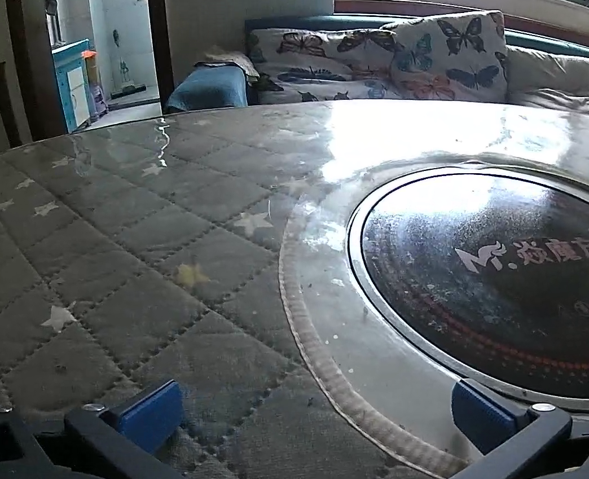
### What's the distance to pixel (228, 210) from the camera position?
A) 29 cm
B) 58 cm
A

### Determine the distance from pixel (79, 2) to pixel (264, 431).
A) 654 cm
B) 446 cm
B

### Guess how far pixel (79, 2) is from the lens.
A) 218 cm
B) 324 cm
B

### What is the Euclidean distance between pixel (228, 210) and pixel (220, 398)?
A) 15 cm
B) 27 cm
A

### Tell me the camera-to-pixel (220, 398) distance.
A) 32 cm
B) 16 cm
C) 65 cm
B

